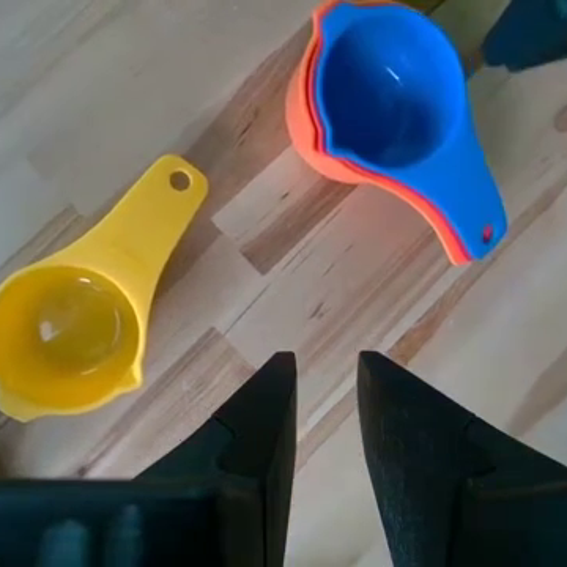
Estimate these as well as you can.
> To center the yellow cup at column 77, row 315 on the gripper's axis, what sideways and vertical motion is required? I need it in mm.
Left 120mm, down 50mm.
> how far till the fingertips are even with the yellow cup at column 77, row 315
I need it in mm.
150mm.
